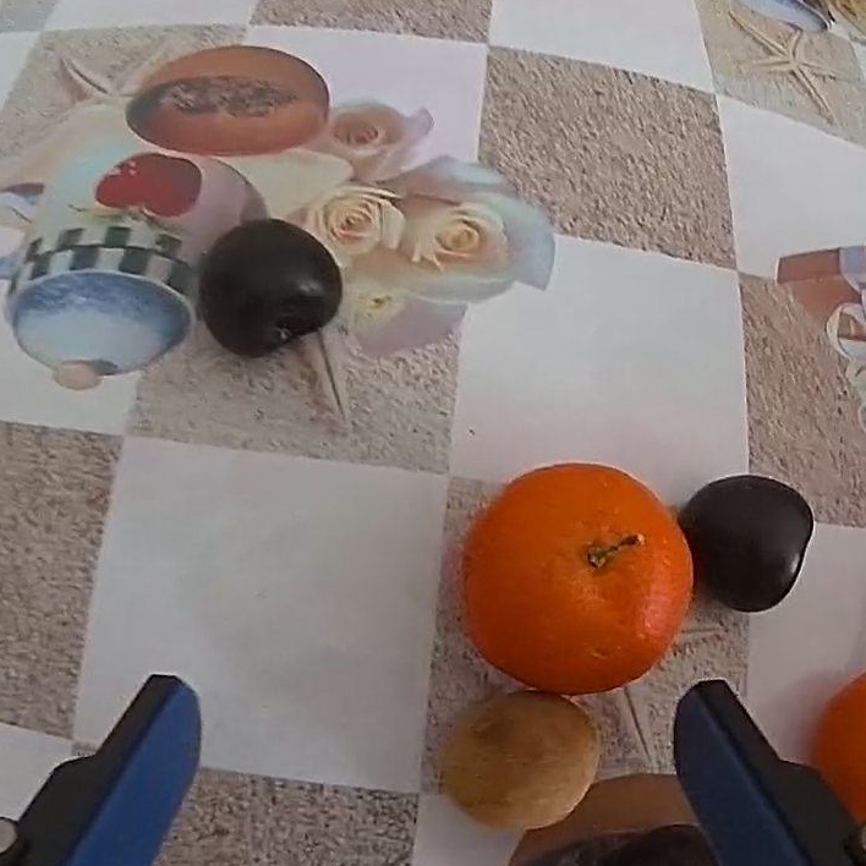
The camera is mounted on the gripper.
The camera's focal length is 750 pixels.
I need the width of the dark plum.
A: 2.8cm
B: 0.9cm
C: 1.6cm
-> A
Calculate the distance from the dark plum located at (272, 288) to the small brown fruit located at (519, 758).
A: 9.3cm
B: 4.6cm
-> A
Is it the dark plum or the small brown fruit that's farther from the camera?
A: the dark plum
B: the small brown fruit
-> A
